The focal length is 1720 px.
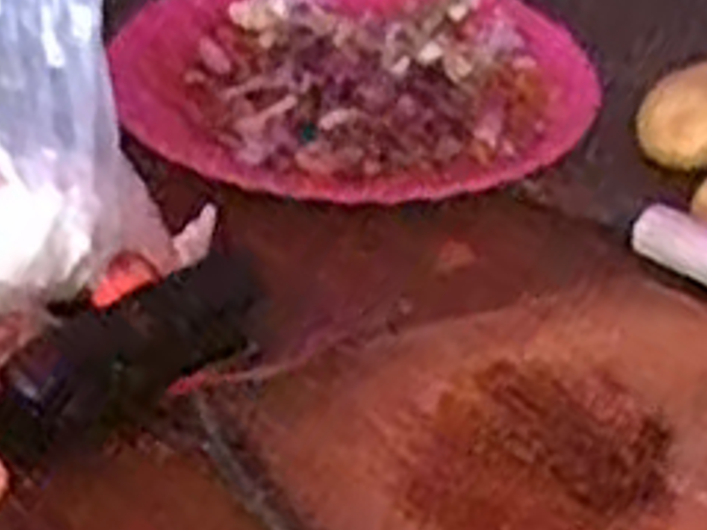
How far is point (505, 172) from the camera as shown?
29.09 inches

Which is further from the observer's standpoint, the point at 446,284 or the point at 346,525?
the point at 446,284

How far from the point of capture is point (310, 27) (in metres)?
0.836

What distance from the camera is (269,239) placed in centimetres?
68.1

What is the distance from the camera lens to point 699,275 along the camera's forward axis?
0.684 meters

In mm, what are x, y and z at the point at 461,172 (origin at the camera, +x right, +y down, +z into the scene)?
(46, -40, 739)

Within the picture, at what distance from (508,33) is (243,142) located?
148mm

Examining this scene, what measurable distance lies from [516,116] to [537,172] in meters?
0.051

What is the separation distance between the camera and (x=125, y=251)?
0.630m

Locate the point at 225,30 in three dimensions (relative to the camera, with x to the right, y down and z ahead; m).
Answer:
(-0.062, -0.113, 0.832)

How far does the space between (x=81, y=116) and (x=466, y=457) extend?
17.8 cm

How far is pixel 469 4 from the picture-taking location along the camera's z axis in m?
0.850

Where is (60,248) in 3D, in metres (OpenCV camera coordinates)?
(-0.105, -0.006, 0.614)

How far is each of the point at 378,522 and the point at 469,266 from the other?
15.5 cm

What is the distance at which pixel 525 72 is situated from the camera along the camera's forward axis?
81.3cm

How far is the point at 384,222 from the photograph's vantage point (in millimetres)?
711

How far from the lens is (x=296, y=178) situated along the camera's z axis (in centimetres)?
73.6

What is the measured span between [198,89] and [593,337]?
0.244 metres

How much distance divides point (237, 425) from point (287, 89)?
0.245 m
